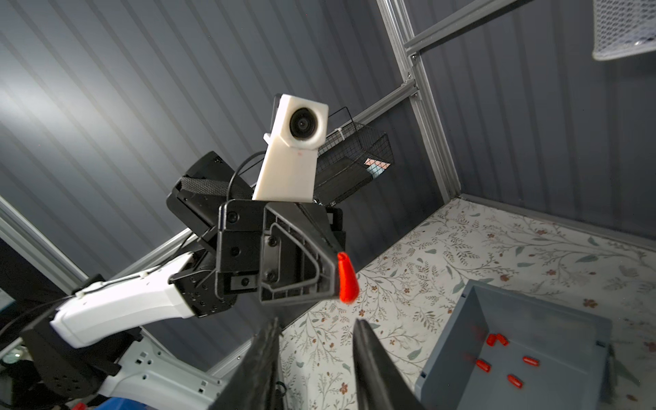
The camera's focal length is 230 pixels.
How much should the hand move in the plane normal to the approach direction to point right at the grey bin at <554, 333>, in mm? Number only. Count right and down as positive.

334, 215

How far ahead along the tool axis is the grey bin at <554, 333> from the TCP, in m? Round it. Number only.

0.15

